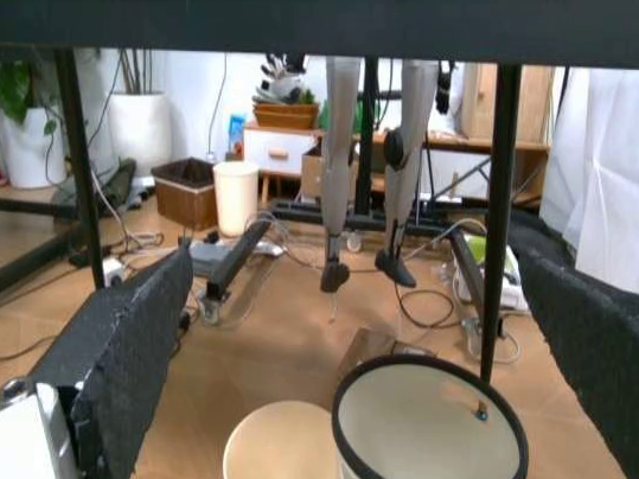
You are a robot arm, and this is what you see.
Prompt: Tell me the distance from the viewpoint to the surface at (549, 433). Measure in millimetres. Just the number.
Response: 1091

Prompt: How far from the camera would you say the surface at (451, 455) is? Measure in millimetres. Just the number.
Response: 531

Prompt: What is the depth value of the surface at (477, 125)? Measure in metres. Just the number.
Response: 2.299

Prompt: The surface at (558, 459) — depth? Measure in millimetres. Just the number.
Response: 1016

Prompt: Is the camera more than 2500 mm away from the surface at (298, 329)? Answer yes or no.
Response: no

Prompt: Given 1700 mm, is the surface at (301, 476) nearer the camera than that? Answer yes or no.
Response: yes

